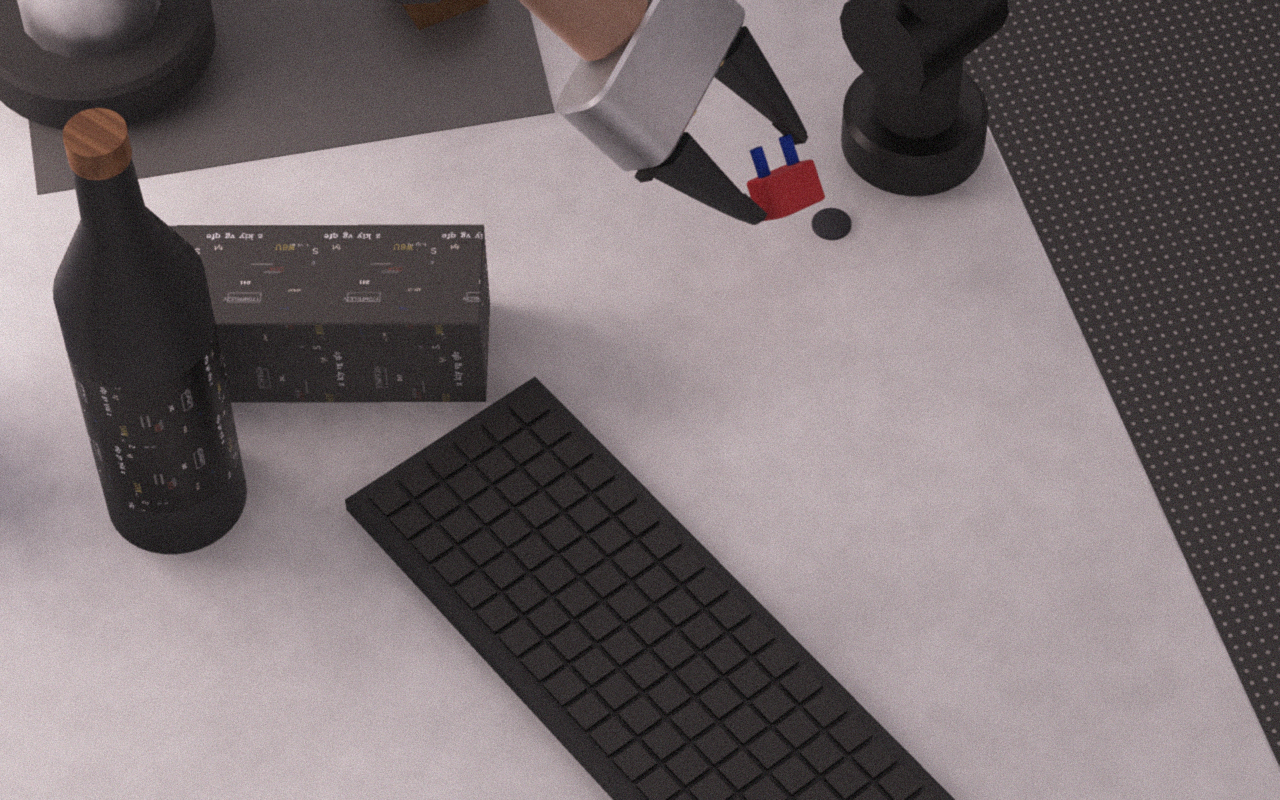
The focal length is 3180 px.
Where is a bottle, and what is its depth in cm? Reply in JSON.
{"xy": [145, 355], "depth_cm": 156.9}
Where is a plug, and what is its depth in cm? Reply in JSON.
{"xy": [784, 182], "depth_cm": 173.7}
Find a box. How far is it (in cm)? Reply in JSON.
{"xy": [349, 311], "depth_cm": 171.5}
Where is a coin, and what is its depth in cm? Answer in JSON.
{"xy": [831, 224], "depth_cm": 183.7}
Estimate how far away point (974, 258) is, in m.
1.824
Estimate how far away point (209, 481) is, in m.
1.673
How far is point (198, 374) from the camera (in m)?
1.605
